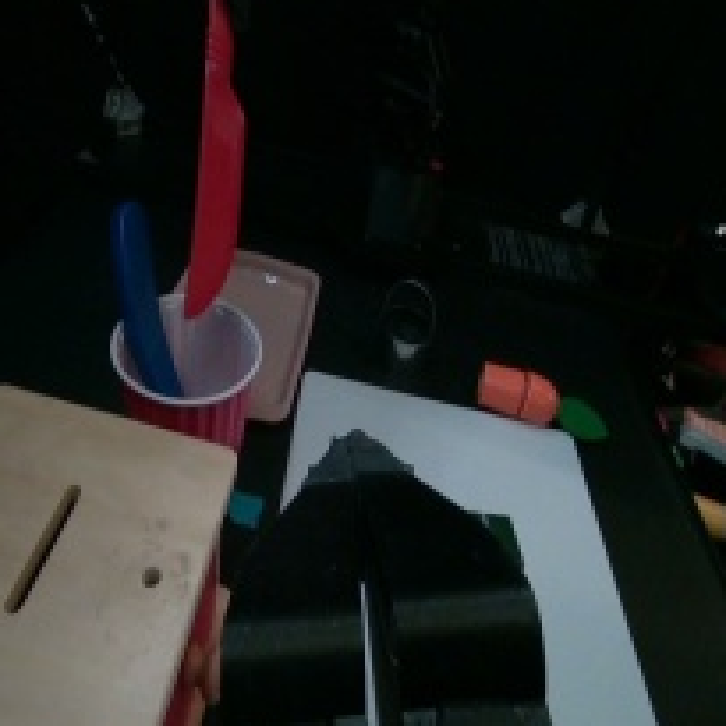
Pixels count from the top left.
Who's closer to the camera, the blue knife seen at (x=139, y=274) or the spot at pixel (x=596, y=242)?
a: the spot at pixel (x=596, y=242) b: the blue knife seen at (x=139, y=274)
=> b: the blue knife seen at (x=139, y=274)
Who's closer to the camera, the spot at pixel (x=472, y=476) or the spot at pixel (x=104, y=593)?
a: the spot at pixel (x=472, y=476) b: the spot at pixel (x=104, y=593)
=> b: the spot at pixel (x=104, y=593)
Who's closer to the camera, the spot at pixel (x=610, y=345) or the spot at pixel (x=83, y=387)?
a: the spot at pixel (x=610, y=345) b: the spot at pixel (x=83, y=387)
=> b: the spot at pixel (x=83, y=387)
Who's closer to the camera, the spot at pixel (x=210, y=479) or the spot at pixel (x=479, y=433)?
a: the spot at pixel (x=479, y=433) b: the spot at pixel (x=210, y=479)
=> b: the spot at pixel (x=210, y=479)
Measure how far the spot at pixel (x=104, y=593) and the spot at pixel (x=210, y=479) are from each other.
a: 69mm b: 122mm
=> a: 69mm
What's the 3D distance the blue knife seen at (x=139, y=274) to the spot at pixel (x=596, y=242)?
a: 519mm b: 1665mm c: 1129mm d: 765mm
=> d: 765mm
